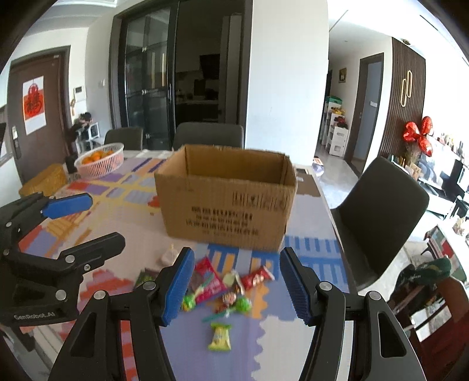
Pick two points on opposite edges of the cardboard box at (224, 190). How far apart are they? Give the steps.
Actual span ≈ 20.2 cm
Opposite edges: (218, 243), (229, 148)
Span in the image = √((229 - 218)² + (243 - 148)²) = 96 px
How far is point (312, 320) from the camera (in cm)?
6.2
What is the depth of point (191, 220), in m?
0.32
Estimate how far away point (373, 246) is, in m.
0.55
